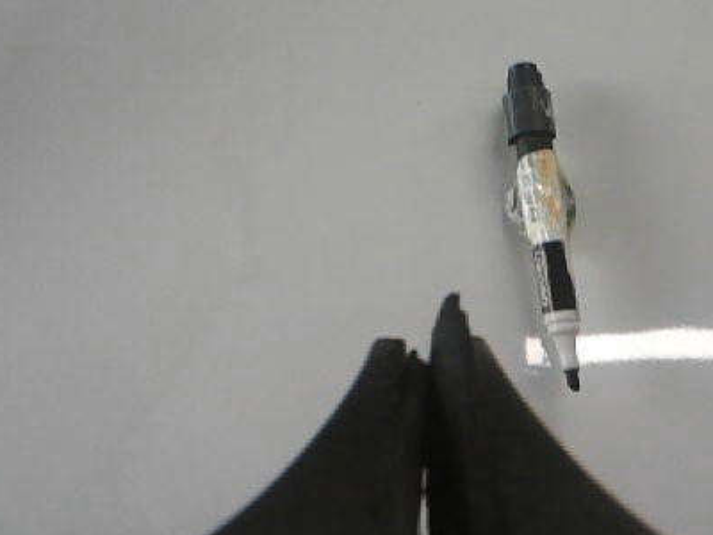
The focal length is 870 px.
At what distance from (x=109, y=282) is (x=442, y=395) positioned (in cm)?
31.0

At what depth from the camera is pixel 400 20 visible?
1.322 ft

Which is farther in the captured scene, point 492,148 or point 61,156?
point 61,156

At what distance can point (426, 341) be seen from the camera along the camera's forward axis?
0.37 meters

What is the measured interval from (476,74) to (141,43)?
0.521ft

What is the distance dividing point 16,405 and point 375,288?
0.16 meters

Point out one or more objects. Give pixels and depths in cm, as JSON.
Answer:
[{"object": "marker pen", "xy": [539, 214], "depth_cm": 35.0}]

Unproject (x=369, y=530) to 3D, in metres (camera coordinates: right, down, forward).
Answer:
(0.001, 0.022, 0.074)

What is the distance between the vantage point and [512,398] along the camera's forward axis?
0.339ft

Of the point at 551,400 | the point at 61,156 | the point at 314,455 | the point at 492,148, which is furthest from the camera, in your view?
the point at 61,156

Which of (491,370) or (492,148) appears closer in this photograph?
(491,370)

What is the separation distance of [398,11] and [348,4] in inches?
0.95

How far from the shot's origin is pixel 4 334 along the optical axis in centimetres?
39.9

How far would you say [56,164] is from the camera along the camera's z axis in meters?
0.41

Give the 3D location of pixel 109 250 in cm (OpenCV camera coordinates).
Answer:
(-10.9, -0.8, 40.0)

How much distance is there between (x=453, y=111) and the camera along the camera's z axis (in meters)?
0.39

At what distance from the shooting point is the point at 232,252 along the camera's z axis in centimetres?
39.2

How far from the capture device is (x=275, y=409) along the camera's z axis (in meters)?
0.38
